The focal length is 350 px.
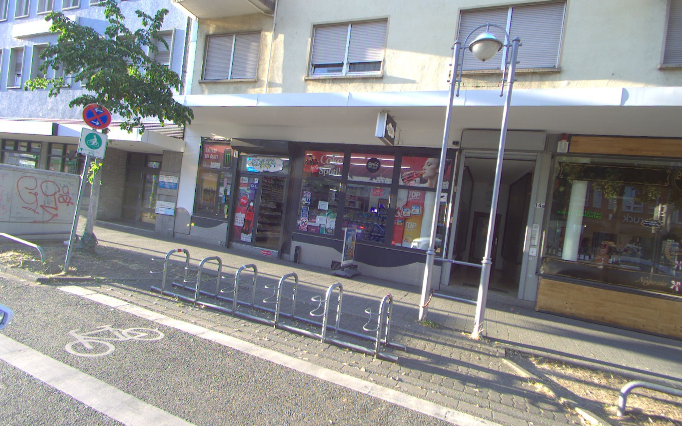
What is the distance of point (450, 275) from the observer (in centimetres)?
819

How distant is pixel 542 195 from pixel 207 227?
928 centimetres

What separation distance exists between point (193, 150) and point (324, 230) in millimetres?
5395

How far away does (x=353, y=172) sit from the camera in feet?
30.0

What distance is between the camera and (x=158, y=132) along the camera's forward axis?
39.2 ft

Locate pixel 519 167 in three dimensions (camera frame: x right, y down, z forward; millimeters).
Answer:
(4667, -1405, 9229)

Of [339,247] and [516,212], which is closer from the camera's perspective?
[339,247]

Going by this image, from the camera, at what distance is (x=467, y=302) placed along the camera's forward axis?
296 inches

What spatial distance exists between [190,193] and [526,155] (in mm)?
9767

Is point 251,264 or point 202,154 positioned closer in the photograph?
point 251,264

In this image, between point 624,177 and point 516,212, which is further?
point 516,212

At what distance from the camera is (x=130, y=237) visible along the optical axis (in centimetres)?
1065

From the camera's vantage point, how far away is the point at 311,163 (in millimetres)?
9658

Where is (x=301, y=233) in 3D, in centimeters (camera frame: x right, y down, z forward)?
(-115, 28, 977)

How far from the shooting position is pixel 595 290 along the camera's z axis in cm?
702

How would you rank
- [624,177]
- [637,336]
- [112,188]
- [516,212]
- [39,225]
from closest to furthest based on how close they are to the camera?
[637,336]
[624,177]
[39,225]
[516,212]
[112,188]

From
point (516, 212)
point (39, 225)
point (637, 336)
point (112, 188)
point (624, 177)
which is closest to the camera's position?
point (637, 336)

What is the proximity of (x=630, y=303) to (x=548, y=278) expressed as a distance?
1.44 metres

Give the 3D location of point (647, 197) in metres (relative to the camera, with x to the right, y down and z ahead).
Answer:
(12.61, -0.98, 14.50)

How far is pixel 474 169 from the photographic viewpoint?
10302mm

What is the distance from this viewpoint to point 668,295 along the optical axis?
21.5ft

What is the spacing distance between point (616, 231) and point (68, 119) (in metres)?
23.1

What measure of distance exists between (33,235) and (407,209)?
8443 mm
